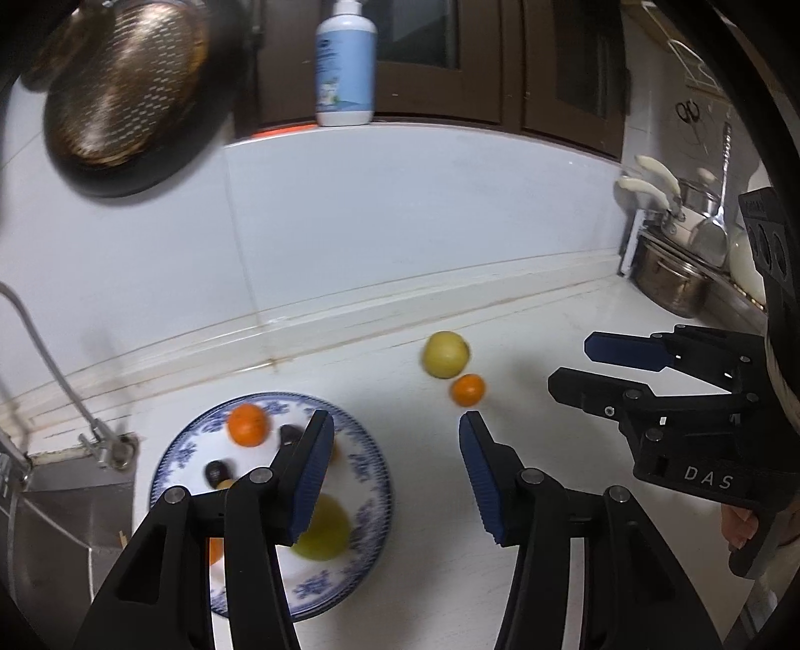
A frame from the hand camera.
need distance the blue-and-white patterned plate at (x=356, y=477) to the smaller orange at (x=468, y=389)
Measure in millimeters.
129
Is the smaller orange at (x=468, y=389) more than 70 mm in width?
no
How wide is the yellow-green fruit at (x=445, y=355), so I know how far to open the claw? Measure in millimeters.
45
